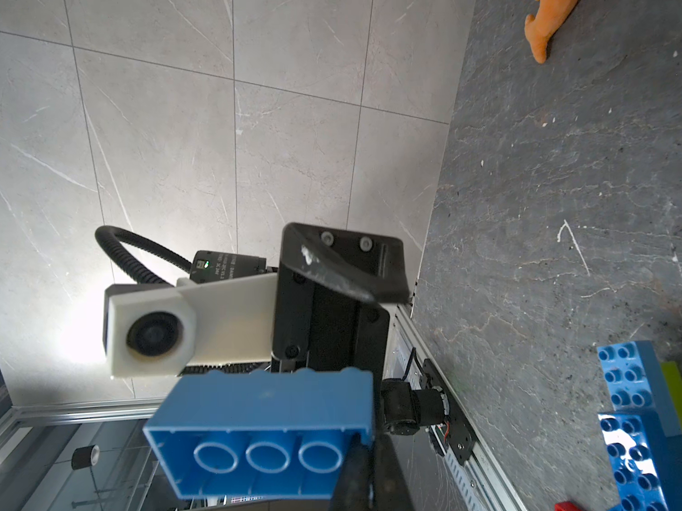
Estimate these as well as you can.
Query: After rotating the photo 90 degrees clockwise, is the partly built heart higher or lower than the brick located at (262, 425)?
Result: Lower.
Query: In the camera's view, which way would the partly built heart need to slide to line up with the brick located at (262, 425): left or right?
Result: Left.
